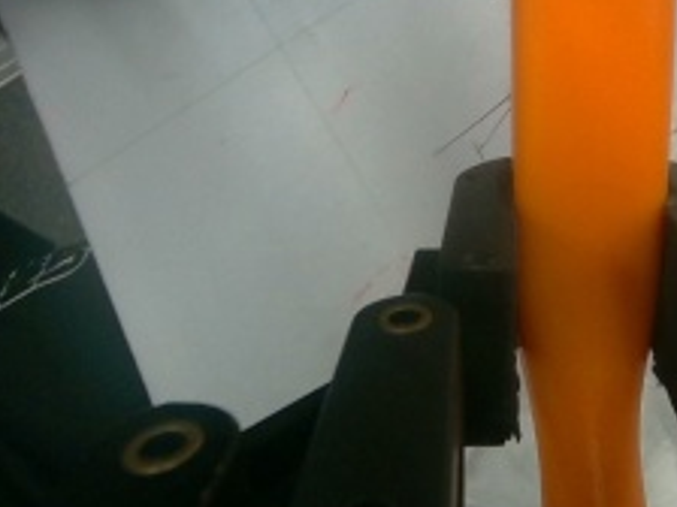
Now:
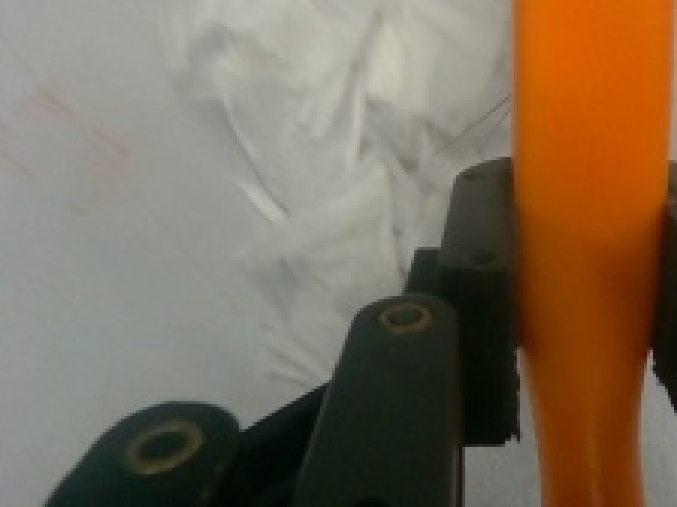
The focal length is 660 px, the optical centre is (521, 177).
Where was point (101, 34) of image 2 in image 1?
hidden
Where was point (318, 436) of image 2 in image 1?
on the gripper
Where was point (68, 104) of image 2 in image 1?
hidden
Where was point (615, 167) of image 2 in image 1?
moved
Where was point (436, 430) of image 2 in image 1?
on the gripper
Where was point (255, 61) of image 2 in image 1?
hidden
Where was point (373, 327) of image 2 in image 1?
on the gripper
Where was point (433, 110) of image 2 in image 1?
out of view
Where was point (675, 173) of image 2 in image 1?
on the gripper
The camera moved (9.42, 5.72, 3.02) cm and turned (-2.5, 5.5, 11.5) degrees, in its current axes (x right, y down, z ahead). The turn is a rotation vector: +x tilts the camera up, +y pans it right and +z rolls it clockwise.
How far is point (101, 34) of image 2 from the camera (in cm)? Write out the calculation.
Match in image 1: hidden, so can't triangulate
Estimated depth ≈ 21.2 cm
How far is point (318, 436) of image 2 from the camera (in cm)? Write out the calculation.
Match in image 1: it moves with the camera, so can't triangulate
Estimated depth ≈ 5.5 cm
